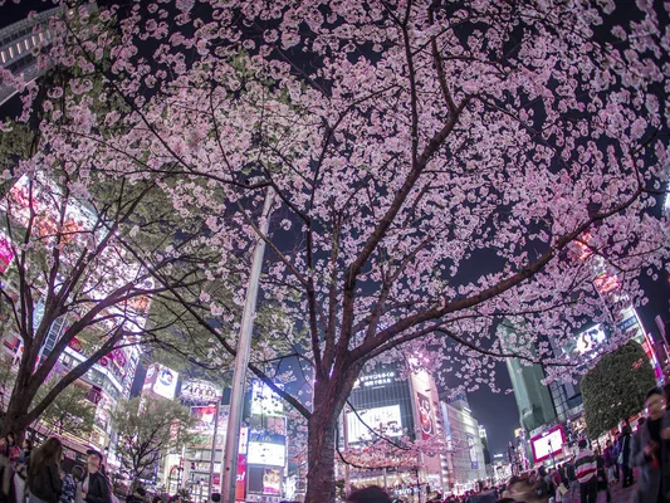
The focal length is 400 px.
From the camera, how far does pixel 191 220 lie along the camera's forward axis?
33.7 feet

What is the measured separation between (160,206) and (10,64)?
67952 millimetres

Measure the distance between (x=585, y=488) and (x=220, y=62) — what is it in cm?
1156

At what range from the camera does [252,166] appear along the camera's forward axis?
9805mm

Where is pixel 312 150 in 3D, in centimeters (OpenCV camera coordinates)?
(-53, -231, 918)

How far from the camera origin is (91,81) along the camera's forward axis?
28.5ft

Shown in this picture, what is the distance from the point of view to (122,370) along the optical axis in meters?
65.0

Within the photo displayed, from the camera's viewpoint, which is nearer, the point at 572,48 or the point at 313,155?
the point at 572,48

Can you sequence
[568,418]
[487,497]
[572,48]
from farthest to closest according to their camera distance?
[568,418], [487,497], [572,48]

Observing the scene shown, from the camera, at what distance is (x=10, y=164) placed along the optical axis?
9.38 meters

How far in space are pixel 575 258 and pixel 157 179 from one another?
8.93m

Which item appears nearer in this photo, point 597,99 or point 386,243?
point 597,99

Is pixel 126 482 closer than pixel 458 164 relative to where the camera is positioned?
No

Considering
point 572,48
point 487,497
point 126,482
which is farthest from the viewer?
point 126,482

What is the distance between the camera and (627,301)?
9878 mm

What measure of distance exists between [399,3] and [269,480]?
88974mm

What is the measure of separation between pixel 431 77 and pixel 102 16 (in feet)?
22.1

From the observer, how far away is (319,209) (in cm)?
974

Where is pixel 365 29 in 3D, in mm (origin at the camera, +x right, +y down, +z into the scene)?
(568, -4229, 7676)

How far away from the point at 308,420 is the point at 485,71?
24.1 feet

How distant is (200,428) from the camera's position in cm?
7813

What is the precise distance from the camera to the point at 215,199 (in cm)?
1057

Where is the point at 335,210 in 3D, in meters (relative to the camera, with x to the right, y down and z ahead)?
(-0.01, -0.86, 8.51)
